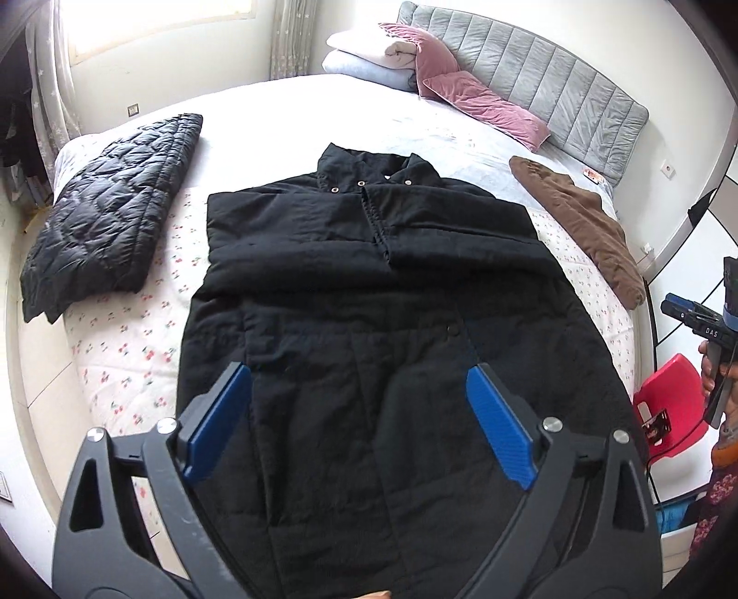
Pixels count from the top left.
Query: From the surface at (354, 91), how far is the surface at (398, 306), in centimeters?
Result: Estimated: 120.4 centimeters.
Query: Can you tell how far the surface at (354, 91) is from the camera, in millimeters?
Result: Around 1080 millimeters.
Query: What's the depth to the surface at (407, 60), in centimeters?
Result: About 112.3 centimeters from the camera.
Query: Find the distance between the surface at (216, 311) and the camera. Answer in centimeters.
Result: 27.2 centimeters or so.
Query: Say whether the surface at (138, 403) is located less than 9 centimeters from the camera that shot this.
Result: no
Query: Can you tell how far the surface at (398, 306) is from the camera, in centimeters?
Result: It's roughly 33.4 centimeters from the lens.
